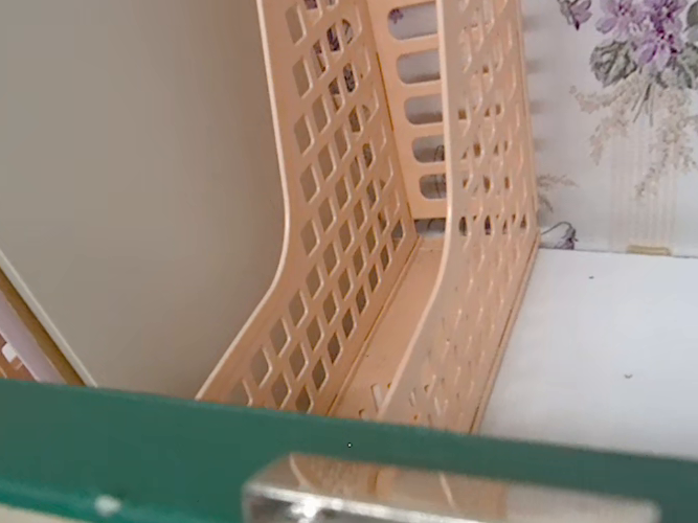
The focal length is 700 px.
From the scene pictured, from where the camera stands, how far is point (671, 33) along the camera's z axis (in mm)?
416

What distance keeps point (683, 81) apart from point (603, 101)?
0.142 ft

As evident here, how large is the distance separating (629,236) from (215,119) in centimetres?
27.6

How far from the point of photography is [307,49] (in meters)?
0.36

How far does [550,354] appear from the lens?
15.23 inches

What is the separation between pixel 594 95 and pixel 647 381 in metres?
0.17

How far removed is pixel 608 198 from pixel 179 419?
16.64 inches

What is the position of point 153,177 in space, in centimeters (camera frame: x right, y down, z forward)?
(-8.6, -3.2, 31.5)

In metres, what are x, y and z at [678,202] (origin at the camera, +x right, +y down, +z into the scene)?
(0.198, -0.029, 0.449)

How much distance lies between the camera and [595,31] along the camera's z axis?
43.3cm

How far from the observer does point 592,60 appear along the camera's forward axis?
17.35 inches

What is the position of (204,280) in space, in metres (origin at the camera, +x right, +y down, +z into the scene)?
(-0.068, 0.010, 0.331)

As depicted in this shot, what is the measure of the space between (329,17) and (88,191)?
0.16 m

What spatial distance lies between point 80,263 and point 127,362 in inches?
1.65

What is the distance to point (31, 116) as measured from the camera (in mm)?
267

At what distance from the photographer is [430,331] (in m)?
0.29

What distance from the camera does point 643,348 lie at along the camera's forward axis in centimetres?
37.3

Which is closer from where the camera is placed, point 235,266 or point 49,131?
point 49,131

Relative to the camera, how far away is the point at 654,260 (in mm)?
430
